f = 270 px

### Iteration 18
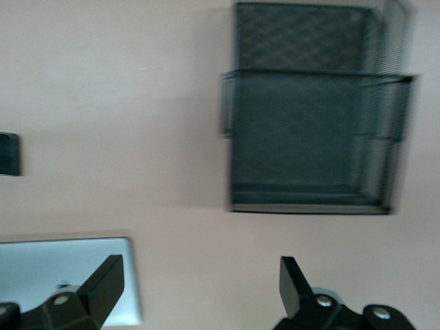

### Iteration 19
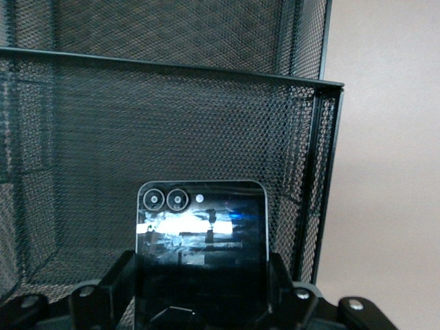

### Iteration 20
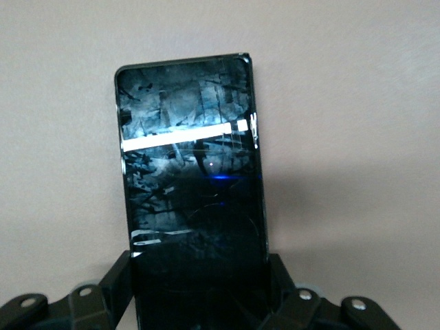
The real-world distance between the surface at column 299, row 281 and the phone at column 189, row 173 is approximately 9.4 cm.
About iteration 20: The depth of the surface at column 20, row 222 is 15.7 cm.
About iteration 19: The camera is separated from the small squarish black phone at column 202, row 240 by 14.7 cm.
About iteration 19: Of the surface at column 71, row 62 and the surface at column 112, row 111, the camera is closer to the surface at column 71, row 62.
